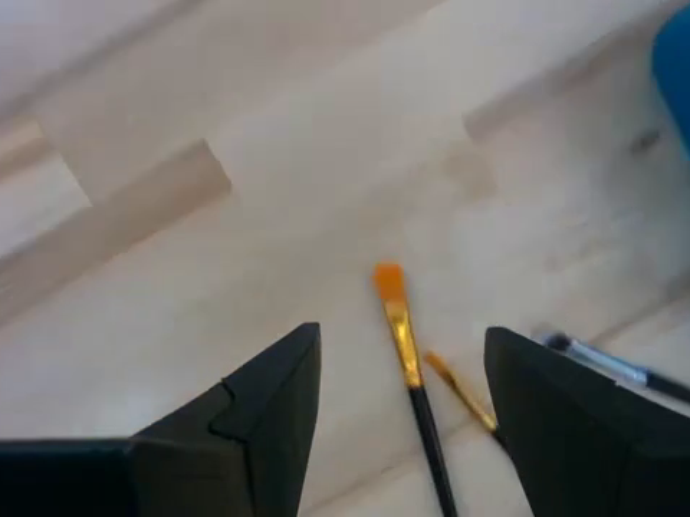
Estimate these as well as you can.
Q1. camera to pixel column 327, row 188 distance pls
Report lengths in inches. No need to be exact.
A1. about 8 in

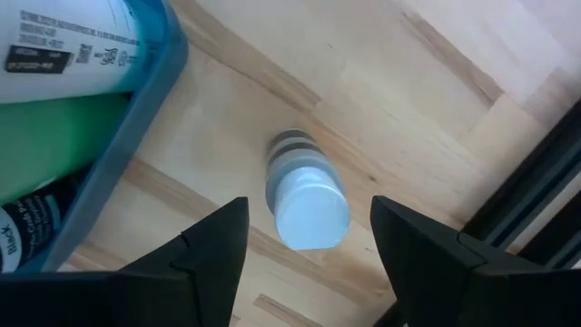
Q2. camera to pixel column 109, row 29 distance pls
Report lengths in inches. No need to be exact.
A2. about 4 in

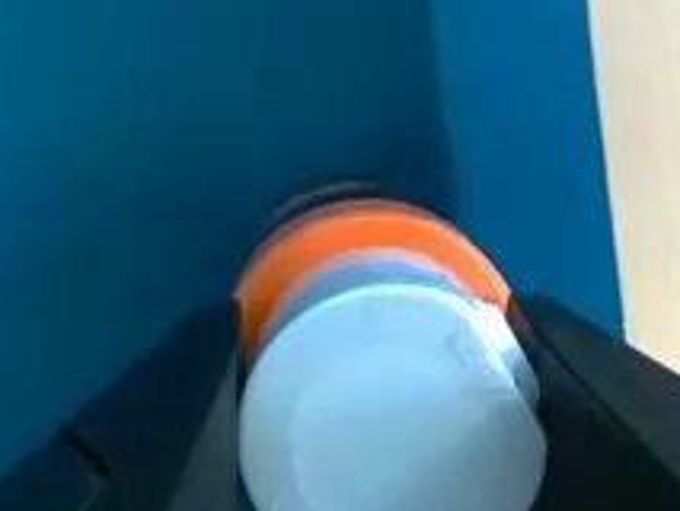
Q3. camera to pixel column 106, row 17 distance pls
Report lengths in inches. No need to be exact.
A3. about 7 in

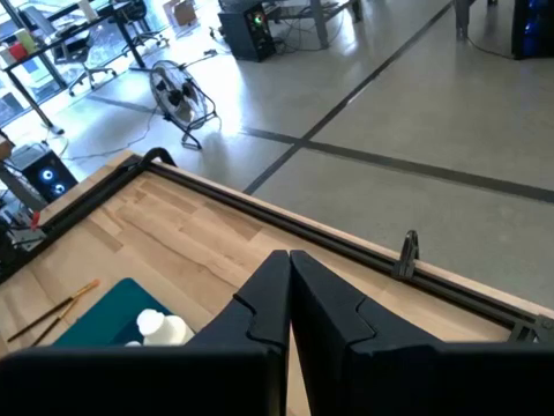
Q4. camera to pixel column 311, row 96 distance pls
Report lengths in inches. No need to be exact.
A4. about 111 in

